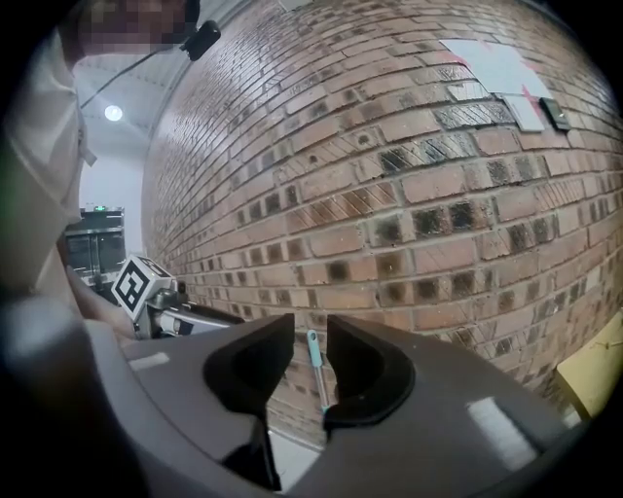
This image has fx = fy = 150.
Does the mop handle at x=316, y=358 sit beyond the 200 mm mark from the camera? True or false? true
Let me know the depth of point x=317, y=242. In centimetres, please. It's 30.8 cm away.
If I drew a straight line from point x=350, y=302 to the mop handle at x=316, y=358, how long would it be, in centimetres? Around 21.2 cm.
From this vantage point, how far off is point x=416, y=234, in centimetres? Estimated at 22.2 cm.
